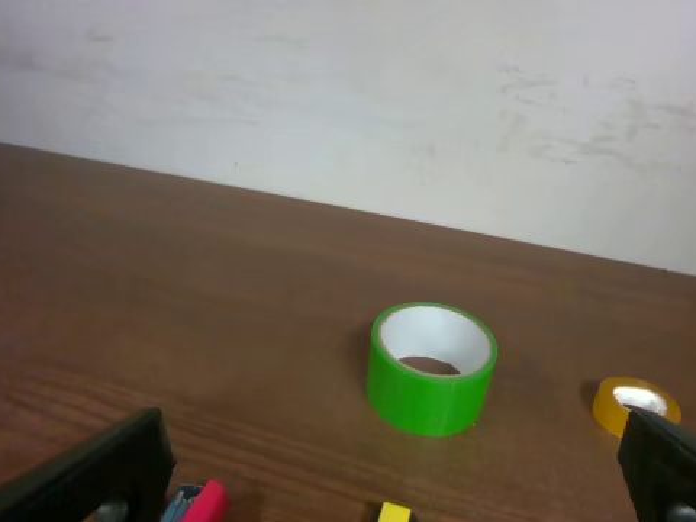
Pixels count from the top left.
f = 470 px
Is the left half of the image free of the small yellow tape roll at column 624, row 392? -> Yes
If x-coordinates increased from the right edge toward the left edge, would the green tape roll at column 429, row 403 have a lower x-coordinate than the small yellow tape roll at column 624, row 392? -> No
